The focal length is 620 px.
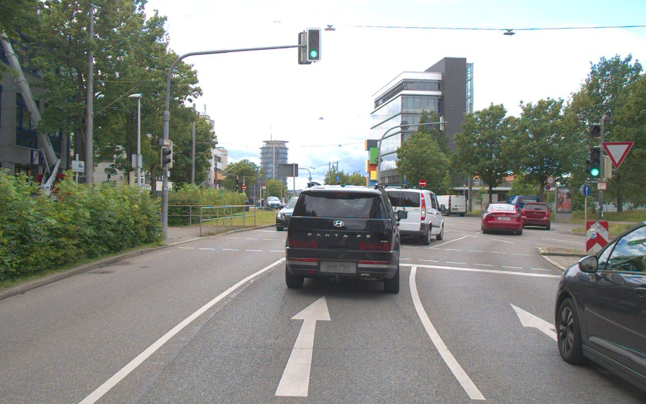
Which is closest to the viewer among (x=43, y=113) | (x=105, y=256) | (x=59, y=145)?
(x=105, y=256)

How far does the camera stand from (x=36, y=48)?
31591mm

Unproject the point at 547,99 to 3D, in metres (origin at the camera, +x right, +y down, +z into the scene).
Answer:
(18.98, -8.23, 52.21)

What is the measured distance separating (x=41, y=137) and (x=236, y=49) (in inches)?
718

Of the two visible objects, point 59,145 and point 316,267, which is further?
point 59,145

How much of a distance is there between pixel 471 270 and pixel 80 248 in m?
8.75

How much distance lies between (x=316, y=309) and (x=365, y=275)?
1.02 metres

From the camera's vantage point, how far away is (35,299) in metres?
9.67

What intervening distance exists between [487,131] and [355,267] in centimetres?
4955

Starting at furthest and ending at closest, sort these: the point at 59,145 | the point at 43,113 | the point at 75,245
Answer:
the point at 59,145 > the point at 43,113 > the point at 75,245

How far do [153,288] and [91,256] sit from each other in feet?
14.3

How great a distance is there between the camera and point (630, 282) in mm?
4959

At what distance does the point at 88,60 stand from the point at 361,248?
31485mm

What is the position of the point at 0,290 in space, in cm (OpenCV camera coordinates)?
(-515, 136, 982)

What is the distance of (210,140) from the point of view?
70493 mm

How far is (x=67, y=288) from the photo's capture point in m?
10.7

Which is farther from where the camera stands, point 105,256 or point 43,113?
point 43,113

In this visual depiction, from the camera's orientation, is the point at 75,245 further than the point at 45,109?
No

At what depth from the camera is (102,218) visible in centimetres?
1418

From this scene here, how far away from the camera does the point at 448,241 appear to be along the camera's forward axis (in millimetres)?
23670

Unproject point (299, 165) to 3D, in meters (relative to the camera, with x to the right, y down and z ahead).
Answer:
(-1.73, -2.49, 44.77)

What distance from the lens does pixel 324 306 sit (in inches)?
343

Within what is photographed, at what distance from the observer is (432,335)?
701 cm
